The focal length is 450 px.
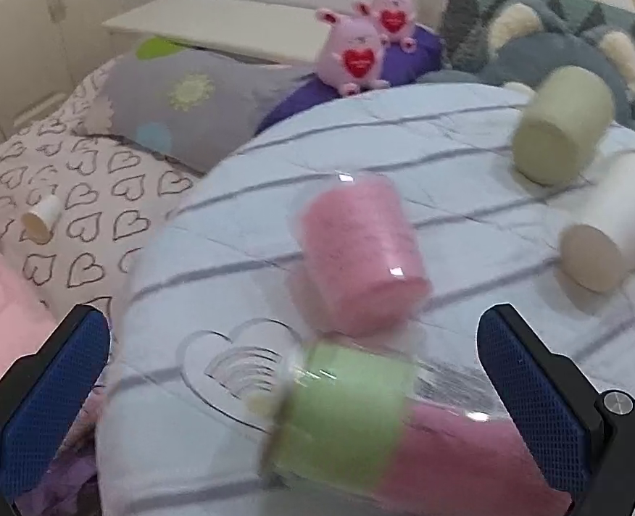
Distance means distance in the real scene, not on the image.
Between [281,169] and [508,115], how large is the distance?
9.57 inches

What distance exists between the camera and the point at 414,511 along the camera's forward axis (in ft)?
0.489

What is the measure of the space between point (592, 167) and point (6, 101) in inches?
72.35

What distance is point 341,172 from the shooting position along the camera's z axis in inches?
13.15

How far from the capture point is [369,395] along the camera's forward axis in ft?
0.492

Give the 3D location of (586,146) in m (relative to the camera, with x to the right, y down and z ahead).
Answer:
(0.216, -0.079, 0.302)

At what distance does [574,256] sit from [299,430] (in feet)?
0.698

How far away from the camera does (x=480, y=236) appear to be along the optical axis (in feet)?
0.960

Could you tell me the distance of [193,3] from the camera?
1.392 m

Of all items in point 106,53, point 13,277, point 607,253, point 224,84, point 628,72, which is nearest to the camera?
point 607,253

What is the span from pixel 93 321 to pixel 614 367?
10.49 inches

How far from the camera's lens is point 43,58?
1.413 metres

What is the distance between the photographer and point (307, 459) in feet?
0.480

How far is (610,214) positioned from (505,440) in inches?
6.81

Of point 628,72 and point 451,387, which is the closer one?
point 451,387

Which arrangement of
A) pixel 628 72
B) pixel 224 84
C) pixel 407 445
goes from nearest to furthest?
pixel 407 445
pixel 628 72
pixel 224 84

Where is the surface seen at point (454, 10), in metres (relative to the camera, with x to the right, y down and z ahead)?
(0.333, -0.565, 0.898)

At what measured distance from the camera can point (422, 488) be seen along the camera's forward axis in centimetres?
14.1

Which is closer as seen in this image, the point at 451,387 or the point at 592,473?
the point at 592,473

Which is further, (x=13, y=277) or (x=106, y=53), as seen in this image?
(x=106, y=53)

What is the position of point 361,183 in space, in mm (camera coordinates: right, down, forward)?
(24, -39, 236)

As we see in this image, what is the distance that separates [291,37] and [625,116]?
35.31 inches

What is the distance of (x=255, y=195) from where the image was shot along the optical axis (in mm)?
312
